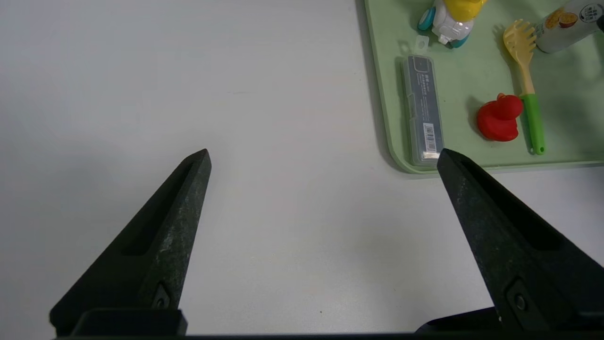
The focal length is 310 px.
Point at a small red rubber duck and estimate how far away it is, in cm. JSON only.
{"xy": [500, 111], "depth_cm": 33.5}
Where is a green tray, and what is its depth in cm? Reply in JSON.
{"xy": [477, 71], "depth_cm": 37.6}
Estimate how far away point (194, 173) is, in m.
0.101
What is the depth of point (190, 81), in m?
0.288
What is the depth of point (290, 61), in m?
0.317
